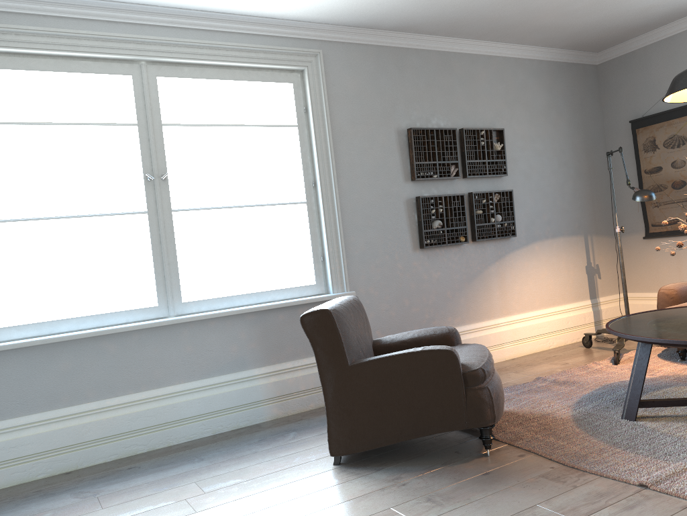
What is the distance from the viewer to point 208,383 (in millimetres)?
3832

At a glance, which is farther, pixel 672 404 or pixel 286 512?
pixel 672 404

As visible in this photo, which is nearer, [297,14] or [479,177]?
[297,14]

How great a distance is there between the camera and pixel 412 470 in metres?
2.80

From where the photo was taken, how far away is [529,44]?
17.6 ft

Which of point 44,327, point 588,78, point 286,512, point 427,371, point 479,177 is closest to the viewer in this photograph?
point 286,512

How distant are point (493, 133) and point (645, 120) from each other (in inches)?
61.3

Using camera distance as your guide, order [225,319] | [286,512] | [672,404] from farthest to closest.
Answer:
[225,319]
[672,404]
[286,512]

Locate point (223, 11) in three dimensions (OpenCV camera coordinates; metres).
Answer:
(-0.79, -1.61, 3.94)

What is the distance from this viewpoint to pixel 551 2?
4435mm

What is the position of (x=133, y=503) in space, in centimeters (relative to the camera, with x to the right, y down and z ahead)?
(-98, 117, 279)

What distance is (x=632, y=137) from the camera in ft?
18.6

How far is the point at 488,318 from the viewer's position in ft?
16.6

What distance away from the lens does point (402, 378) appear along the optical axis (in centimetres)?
287

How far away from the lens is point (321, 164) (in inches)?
171

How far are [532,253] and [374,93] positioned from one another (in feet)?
6.76

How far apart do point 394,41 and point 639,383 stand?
3073mm

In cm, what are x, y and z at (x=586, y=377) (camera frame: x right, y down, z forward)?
(163, 83, 400)

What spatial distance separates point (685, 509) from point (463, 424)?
96cm

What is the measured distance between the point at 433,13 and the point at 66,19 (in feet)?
8.18

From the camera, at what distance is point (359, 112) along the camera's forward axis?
4.54 m

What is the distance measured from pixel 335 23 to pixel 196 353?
255cm

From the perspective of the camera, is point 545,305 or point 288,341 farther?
point 545,305
